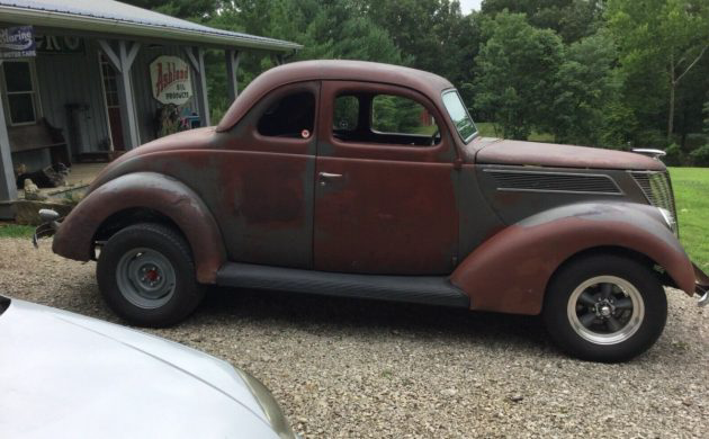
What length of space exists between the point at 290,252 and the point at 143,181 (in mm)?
1240

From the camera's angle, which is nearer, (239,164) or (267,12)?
(239,164)

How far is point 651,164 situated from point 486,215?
1.23 m

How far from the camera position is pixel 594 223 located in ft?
13.1

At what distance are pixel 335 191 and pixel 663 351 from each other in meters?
2.62

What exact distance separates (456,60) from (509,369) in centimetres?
5432

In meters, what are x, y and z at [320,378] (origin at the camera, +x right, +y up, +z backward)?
(-0.22, -1.00, -3.79)

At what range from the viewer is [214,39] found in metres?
13.5

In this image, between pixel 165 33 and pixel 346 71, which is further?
pixel 165 33

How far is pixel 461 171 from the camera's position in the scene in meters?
4.25

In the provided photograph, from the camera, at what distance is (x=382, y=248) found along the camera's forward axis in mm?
4418

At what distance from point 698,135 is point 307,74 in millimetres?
41290

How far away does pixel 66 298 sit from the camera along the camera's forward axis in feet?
17.1

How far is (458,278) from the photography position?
168 inches

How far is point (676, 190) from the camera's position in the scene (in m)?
13.0

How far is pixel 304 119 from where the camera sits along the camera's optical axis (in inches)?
182

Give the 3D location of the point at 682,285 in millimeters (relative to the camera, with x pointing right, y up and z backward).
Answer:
(2154, -432, -3949)

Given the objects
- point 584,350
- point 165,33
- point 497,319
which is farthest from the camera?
point 165,33

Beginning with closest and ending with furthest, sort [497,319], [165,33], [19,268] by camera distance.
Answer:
1. [497,319]
2. [19,268]
3. [165,33]

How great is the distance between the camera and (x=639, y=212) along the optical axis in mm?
4109

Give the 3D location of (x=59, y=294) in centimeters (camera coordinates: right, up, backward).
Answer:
(-261, -66, -531)

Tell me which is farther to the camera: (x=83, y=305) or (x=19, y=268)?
(x=19, y=268)

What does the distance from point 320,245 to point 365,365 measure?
0.98 metres
